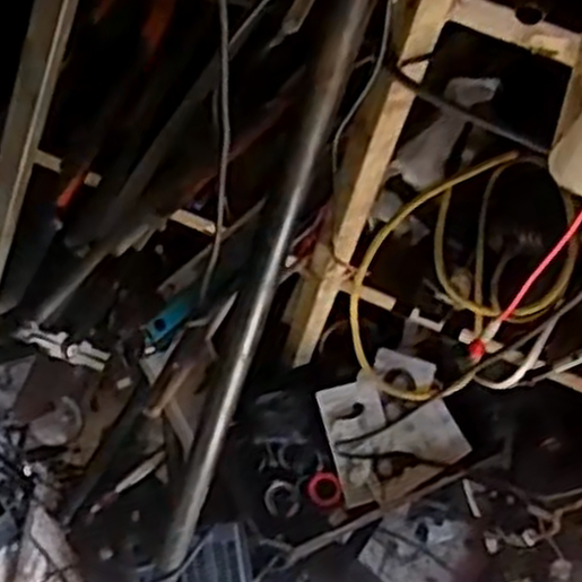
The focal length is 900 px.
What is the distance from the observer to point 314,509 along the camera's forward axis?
117.0 cm

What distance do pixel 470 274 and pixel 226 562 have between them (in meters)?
0.491

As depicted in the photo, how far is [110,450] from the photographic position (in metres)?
1.426

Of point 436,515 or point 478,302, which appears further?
point 436,515

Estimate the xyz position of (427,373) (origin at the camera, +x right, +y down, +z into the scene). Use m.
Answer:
(0.192, 0.120, 1.292)

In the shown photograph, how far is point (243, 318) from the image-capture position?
2.696ft

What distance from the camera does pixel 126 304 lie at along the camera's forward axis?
1.335m

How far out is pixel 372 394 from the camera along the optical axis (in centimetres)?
121.9

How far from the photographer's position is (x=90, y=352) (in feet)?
3.138

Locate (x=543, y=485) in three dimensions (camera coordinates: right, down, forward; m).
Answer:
(0.378, 0.296, 1.372)

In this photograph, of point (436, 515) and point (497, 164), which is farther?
point (436, 515)

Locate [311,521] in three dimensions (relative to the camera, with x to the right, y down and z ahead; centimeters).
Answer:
(2.6, 30.3, 116.7)

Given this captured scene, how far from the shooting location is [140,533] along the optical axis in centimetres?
132.0

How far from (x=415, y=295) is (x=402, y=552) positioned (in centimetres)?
53.3

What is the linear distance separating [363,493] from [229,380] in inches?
15.54

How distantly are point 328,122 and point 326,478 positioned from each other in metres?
0.630

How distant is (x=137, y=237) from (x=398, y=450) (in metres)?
0.484

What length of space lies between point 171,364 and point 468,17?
0.428 m

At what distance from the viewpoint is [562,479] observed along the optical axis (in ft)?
4.489

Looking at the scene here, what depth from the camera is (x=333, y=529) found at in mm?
1166
